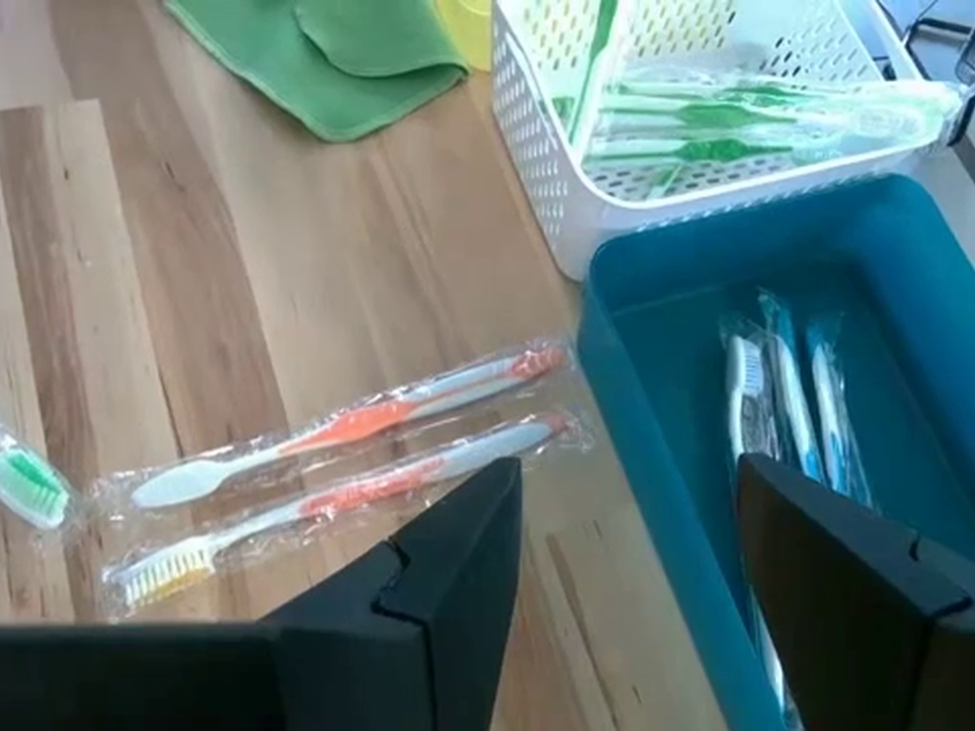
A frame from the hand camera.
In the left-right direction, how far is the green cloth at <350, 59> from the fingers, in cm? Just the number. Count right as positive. -13.2
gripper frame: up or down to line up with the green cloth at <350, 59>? up
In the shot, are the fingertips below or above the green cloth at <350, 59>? below
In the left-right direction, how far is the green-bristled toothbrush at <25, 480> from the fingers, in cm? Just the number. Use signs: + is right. -21.5
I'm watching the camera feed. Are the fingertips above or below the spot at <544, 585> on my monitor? above
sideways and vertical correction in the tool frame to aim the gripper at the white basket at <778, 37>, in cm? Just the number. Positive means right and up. 10.6, 10.0
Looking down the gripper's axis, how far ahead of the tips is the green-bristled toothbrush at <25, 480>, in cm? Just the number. 11.3
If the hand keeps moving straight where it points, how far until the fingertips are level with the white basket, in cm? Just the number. 33.0
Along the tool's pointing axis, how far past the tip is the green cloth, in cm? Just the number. 28.4
